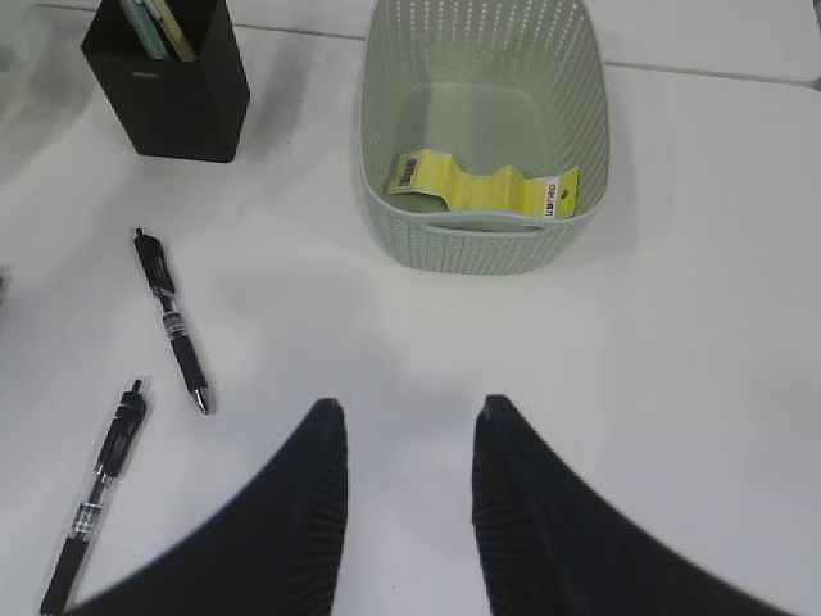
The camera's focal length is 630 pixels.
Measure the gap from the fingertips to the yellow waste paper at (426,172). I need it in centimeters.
About 35 centimeters from the yellow waste paper at (426,172).
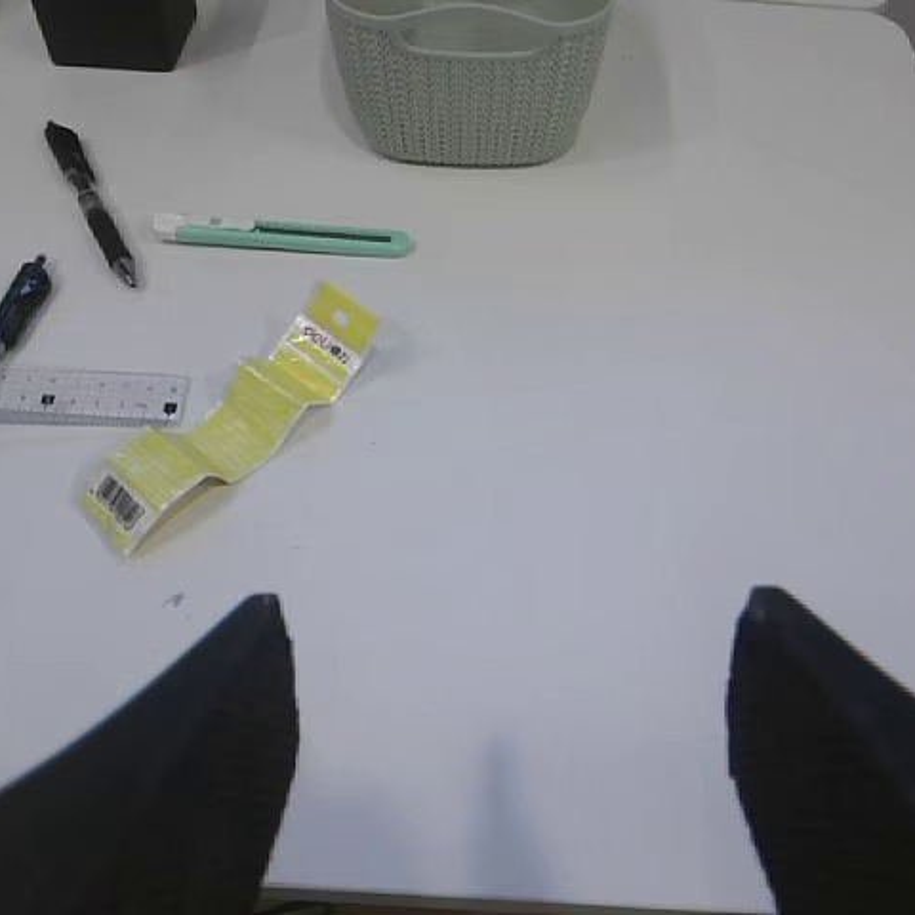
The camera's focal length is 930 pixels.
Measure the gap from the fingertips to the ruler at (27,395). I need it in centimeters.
About 36 centimeters from the ruler at (27,395).
